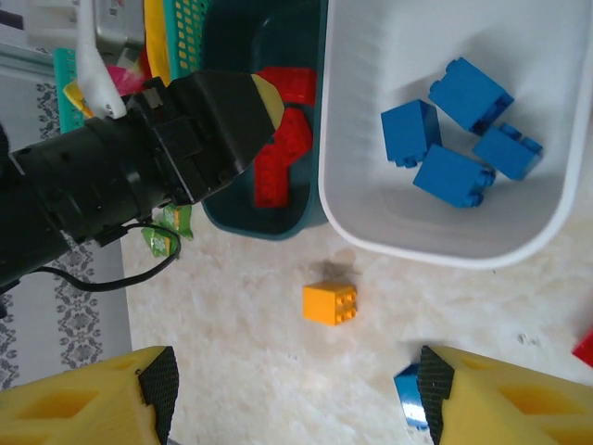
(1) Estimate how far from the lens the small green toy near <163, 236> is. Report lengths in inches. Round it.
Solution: Roughly 22 inches.
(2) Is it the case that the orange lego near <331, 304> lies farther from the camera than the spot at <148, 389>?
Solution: yep
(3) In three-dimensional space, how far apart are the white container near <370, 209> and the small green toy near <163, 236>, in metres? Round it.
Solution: roughly 0.37 metres
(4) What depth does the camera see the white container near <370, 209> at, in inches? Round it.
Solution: That's 12 inches.
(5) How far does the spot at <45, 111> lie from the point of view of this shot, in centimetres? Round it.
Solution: The spot at <45, 111> sits about 69 centimetres away.
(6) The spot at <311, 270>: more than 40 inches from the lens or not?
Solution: nope
